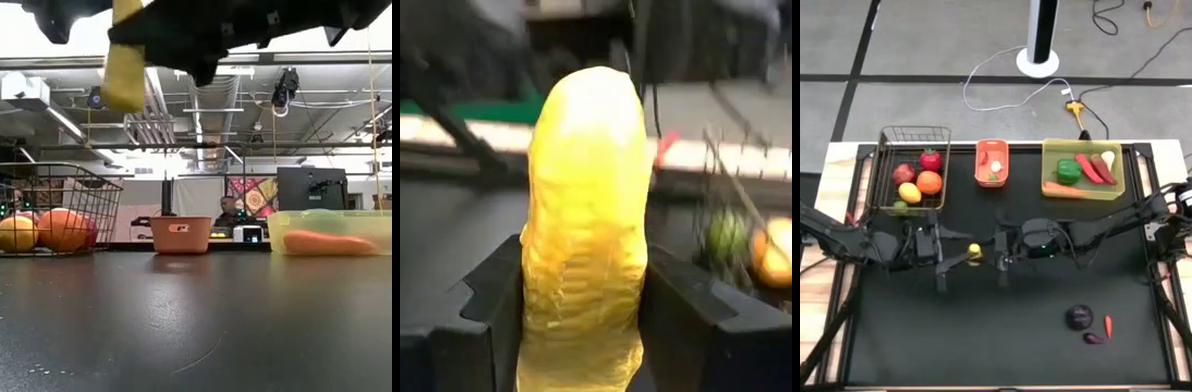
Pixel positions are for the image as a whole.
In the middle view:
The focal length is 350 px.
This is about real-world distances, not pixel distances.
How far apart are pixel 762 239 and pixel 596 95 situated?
0.382m

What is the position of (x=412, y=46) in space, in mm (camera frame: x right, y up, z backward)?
(-58, 47, -104)

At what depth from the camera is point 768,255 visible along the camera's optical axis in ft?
1.256

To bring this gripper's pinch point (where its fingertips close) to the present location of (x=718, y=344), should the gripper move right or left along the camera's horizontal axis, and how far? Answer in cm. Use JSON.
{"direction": "right", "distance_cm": 2.4}

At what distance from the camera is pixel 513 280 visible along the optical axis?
0.251ft

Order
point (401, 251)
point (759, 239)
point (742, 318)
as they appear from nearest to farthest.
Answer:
point (742, 318)
point (401, 251)
point (759, 239)

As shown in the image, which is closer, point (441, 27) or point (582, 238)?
point (582, 238)

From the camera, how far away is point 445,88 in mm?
112

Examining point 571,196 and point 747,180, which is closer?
point 571,196

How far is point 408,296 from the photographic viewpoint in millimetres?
311

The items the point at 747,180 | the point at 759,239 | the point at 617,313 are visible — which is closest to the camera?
the point at 617,313

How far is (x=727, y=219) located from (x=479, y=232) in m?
0.280

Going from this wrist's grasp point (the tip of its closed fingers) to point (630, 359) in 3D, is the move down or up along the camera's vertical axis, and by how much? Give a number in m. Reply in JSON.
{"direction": "down", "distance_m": 0.023}

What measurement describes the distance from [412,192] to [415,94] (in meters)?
0.369

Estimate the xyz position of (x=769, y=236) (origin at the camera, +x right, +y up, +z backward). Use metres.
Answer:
(0.175, -0.042, -0.386)

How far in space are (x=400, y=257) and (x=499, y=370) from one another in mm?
336

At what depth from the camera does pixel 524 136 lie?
1.980 ft

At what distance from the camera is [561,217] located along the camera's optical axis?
7.2 centimetres

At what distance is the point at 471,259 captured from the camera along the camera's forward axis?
1.191ft

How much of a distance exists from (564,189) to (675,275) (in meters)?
0.032

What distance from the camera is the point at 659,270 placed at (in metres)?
0.083

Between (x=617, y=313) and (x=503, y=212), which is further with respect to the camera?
(x=503, y=212)

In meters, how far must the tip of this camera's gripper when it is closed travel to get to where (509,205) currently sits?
0.358

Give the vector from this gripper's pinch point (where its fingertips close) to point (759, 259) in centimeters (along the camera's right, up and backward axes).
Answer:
(16.9, -4.8, -27.6)

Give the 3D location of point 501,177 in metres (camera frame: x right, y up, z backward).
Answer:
(-0.130, 0.026, -0.473)

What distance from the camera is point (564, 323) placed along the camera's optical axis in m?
0.082
